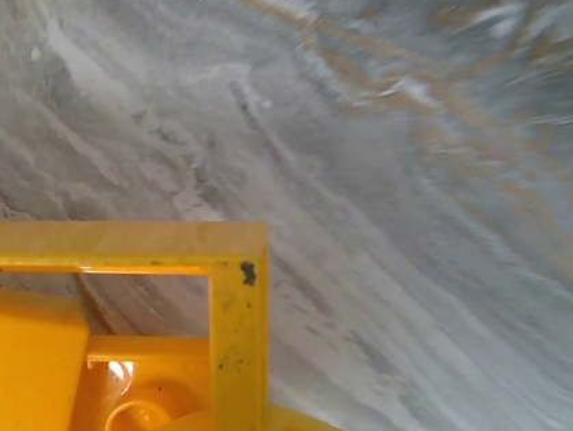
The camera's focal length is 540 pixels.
Looking at this photo, would you say the surface at (26, 386) is nearer to the camera than the surface at (514, 2)? Answer in JSON.
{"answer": true}
nearer the camera? the surface at (134, 378) or the surface at (62, 177)
Answer in JSON.
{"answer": "surface at (134, 378)"}
Report the depth value at the surface at (183, 32). Use cm. No need to be exact. Answer in JSON.
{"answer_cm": 12}
So how far away from us is the surface at (512, 279) in this picture in cm? No need to be exact. Answer in JSON.
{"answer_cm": 12}
Judging from the image, how far is the surface at (62, 177) from the surface at (26, 386) in cm? No need to be exact. Answer in JSON.
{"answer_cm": 5}
How far into the scene is the surface at (95, 111), counting from the camera in cm? No need to be exact. Answer in JSON.
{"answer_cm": 12}
